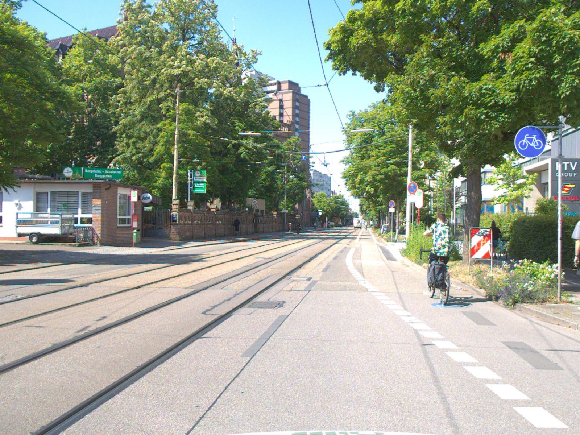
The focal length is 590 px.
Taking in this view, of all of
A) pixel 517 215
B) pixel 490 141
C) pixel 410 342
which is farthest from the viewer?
pixel 517 215

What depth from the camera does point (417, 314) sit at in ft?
31.8

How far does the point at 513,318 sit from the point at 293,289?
5.29 m

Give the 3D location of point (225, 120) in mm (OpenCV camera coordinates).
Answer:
(-6231, -8954, 56992)

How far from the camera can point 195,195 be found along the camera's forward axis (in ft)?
186

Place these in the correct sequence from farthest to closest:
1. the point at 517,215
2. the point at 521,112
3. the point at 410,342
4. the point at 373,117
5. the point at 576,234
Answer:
1. the point at 373,117
2. the point at 517,215
3. the point at 521,112
4. the point at 576,234
5. the point at 410,342

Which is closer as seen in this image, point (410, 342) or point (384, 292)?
point (410, 342)

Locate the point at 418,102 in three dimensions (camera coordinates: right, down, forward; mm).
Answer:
(3826, -3255, 17260)

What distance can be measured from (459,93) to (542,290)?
13.9 ft

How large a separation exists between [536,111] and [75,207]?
27.0 m

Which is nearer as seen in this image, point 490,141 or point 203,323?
point 203,323

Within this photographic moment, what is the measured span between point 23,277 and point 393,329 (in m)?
11.8

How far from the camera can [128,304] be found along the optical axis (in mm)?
10861

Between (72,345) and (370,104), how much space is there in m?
54.7

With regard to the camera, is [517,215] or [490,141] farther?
[517,215]

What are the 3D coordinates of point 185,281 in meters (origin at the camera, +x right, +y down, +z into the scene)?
(-2.66, 1.55, 14.97)

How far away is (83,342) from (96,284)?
722cm

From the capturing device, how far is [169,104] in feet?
170

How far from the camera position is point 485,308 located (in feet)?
34.9

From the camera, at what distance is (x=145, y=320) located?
9278mm

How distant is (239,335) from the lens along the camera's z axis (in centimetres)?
799

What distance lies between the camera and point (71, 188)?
33007 millimetres

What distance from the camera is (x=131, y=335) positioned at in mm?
7950
